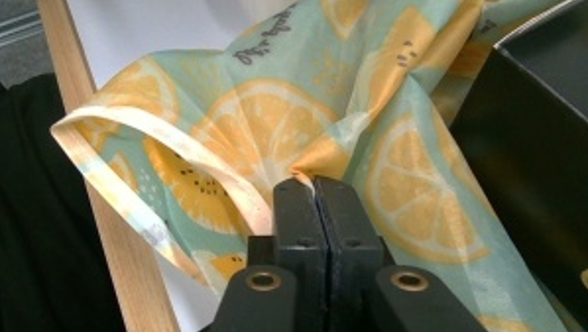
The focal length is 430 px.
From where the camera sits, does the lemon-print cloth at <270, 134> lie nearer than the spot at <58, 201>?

Yes

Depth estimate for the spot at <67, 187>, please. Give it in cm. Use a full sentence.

The camera sees the spot at <67, 187> at a depth of 22.1 centimeters.

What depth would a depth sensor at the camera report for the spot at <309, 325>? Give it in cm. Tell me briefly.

The depth of the spot at <309, 325> is 7.6 centimeters.

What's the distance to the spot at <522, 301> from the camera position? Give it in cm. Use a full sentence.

In camera coordinates, the spot at <522, 301> has a depth of 8.0 centimeters.

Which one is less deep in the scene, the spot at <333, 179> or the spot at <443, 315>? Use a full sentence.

From the camera's viewpoint, the closer of the spot at <333, 179> and the spot at <443, 315> is the spot at <443, 315>.

